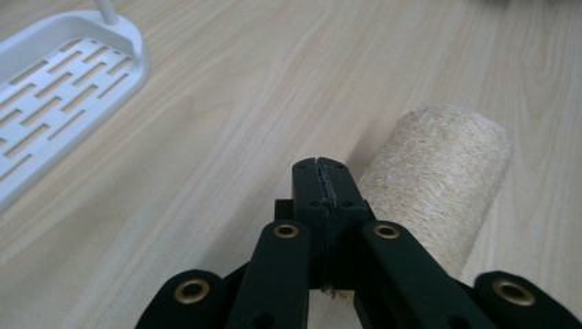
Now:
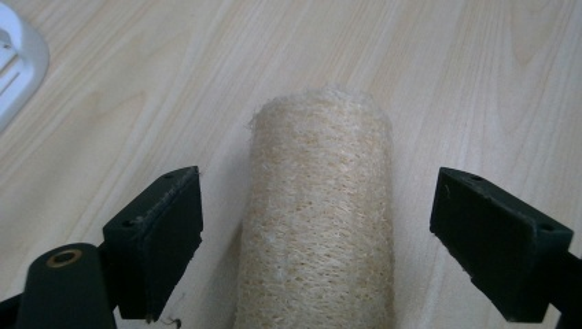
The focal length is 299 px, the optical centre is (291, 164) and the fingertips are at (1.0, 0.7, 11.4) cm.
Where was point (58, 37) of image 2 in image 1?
[159, 51]
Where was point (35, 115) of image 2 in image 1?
[136, 109]
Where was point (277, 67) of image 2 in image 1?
[344, 97]
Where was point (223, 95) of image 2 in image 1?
[300, 112]
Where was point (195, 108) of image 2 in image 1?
[277, 119]
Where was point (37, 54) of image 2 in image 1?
[146, 61]
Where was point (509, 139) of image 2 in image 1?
[535, 174]
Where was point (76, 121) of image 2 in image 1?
[172, 117]
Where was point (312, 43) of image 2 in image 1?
[371, 82]
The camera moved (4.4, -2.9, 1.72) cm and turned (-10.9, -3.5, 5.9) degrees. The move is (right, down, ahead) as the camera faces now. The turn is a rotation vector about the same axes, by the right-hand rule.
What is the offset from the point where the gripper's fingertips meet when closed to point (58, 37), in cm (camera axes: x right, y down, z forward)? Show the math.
Match in image 1: (159, 51)
Lens distortion: small
With the camera's turn undone = (159, 51) rotated by (10.9, 3.5, -5.9) degrees = (155, -1)
Parallax in x = 155 - 58 = 97 px
Pixels from centre = 155 - 291 = -136 px
Depth = (focal length * move right - pixels from centre * move ahead) / parallax = (299 * 4.4 - (-136) * 1.72) / 97 = (1315.6 - (-233.92)) / 97 = 1549.52 / 97 = 16.0 cm
Right of the camera: about -12.6 cm
Down from the camera: about -6.9 cm
Offset = (right, down, depth) - fingertips = (-12.6, -6.9, 16.0) - (1.0, 0.7, 11.4) = (-13.6, -7.6, 4.6) cm
Between the fingers? no
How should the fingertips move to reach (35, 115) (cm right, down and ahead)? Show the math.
Match in image 1: (136, 109)
Lens distortion: small
With the camera's turn undone = (136, 109) rotated by (10.9, 3.5, -5.9) degrees = (144, 66)
Parallax in x = 144 - 35 = 109 px
Pixels from centre = 144 - 291 = -147 px
Depth = (focal length * move right - pixels from centre * move ahead) / parallax = (299 * 4.4 - (-147) * 1.72) / 109 = (1315.6 - (-252.84)) / 109 = 1568.44 / 109 = 14.4 cm
Right of the camera: about -12.5 cm
Down from the camera: about -2.4 cm
Offset = (right, down, depth) - fingertips = (-12.5, -2.4, 14.4) - (1.0, 0.7, 11.4) = (-13.5, -3.1, 3.0) cm
Between the fingers? no
